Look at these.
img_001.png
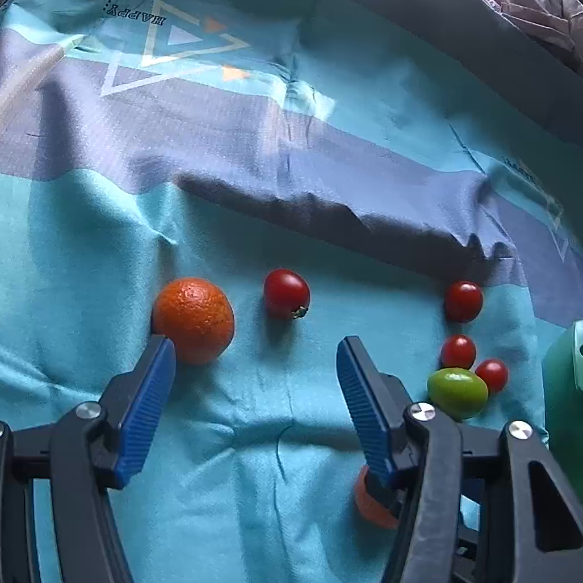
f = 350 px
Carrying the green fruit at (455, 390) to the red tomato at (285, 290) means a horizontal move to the left in the frame.
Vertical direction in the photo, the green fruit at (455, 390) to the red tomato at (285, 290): up.
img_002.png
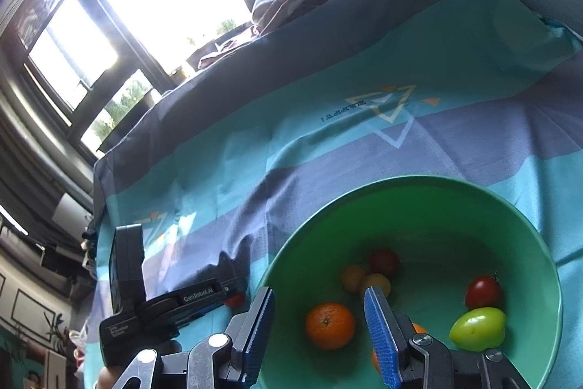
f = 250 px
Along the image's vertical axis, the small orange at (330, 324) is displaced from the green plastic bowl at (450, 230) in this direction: down.
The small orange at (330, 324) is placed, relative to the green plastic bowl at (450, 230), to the left in this shot.
